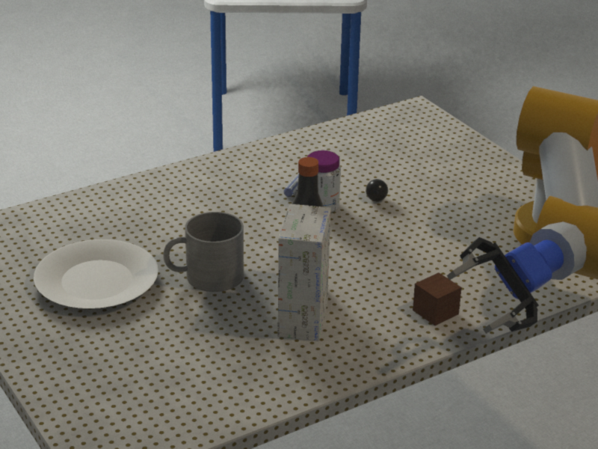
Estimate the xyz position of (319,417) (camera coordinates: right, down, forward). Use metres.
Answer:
(0.029, 0.271, 1.780)

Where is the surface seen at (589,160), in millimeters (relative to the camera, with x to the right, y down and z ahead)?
(440, -97, 1928)

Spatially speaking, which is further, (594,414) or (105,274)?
(594,414)

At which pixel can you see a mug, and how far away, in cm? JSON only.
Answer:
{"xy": [211, 257], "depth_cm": 196.6}

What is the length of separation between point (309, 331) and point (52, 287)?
0.415 m

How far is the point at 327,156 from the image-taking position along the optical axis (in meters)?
2.178

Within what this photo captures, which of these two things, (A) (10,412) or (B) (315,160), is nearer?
(B) (315,160)

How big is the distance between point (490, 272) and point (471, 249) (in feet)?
0.982

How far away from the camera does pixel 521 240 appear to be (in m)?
2.125

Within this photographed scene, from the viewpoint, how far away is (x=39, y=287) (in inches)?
77.71

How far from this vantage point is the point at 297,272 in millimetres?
1838

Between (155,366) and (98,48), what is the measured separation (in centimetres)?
257.5

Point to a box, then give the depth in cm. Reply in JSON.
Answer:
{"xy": [303, 272], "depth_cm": 183.5}

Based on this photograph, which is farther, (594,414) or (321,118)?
(321,118)

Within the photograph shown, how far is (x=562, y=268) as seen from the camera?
1.851m

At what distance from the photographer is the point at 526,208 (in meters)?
2.165

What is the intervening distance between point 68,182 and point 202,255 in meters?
1.598

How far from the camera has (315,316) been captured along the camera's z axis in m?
1.874

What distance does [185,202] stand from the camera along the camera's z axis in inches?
87.88
